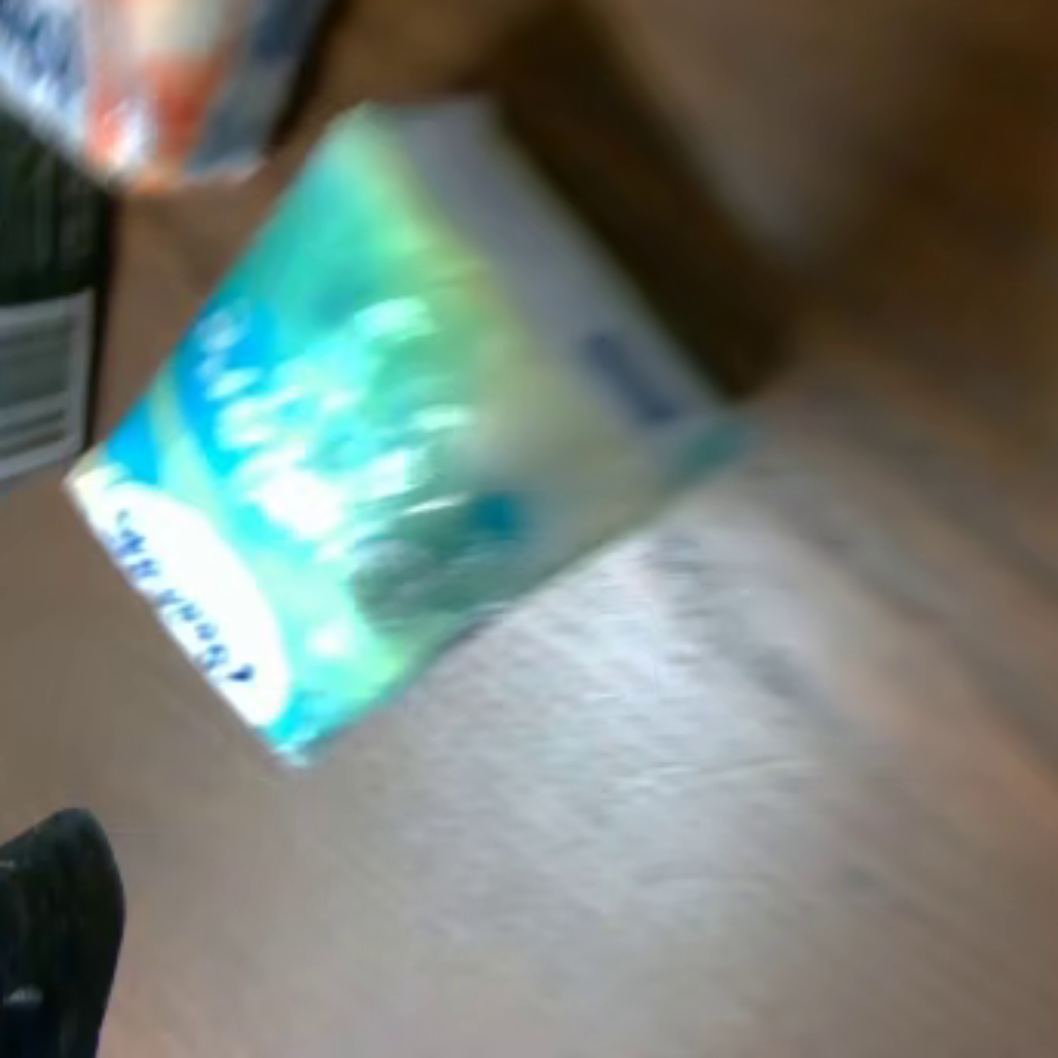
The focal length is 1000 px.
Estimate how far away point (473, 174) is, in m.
0.103
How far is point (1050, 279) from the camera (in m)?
0.103
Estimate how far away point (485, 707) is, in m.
0.154
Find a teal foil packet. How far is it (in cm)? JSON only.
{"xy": [427, 411], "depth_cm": 9.9}
